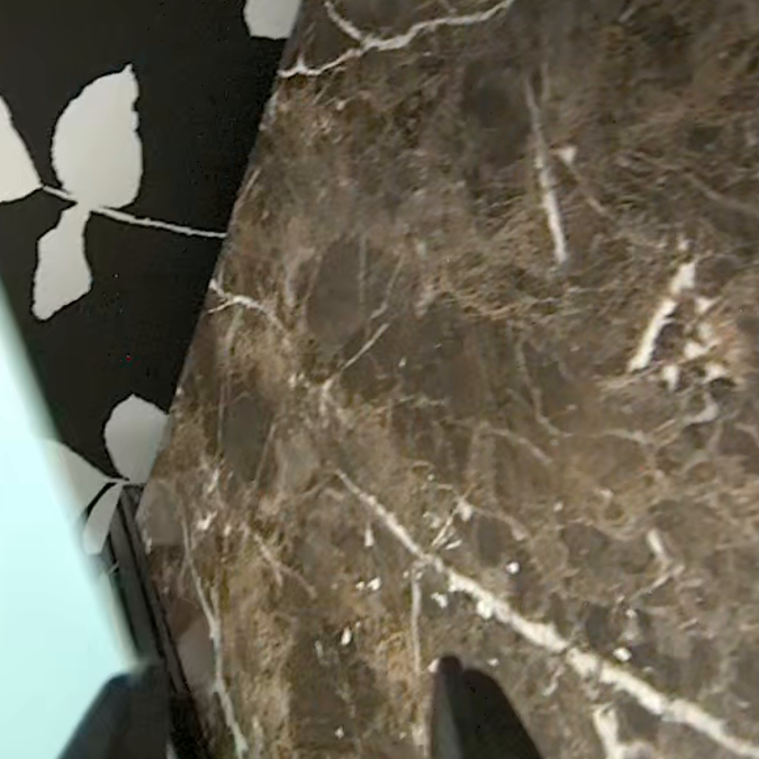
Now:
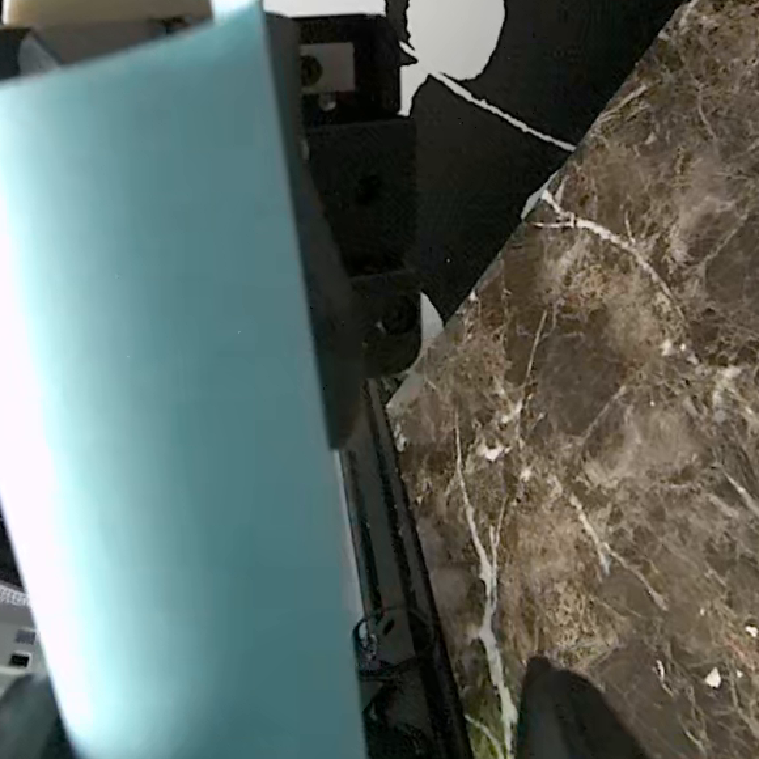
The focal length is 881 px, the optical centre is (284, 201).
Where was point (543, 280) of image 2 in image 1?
[218, 357]
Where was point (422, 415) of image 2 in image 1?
[159, 513]
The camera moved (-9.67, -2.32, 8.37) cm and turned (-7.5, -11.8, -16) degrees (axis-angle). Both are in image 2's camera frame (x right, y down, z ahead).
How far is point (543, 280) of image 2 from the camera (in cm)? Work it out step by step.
Match in image 1: (218, 357)
Lens distortion: small, but non-square pixels can throw off triangulation
Depth by eye ~ 55.3 cm
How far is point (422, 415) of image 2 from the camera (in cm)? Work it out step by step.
Match in image 1: (159, 513)
Lens distortion: small, but non-square pixels can throw off triangulation
Depth by eye ~ 61.0 cm
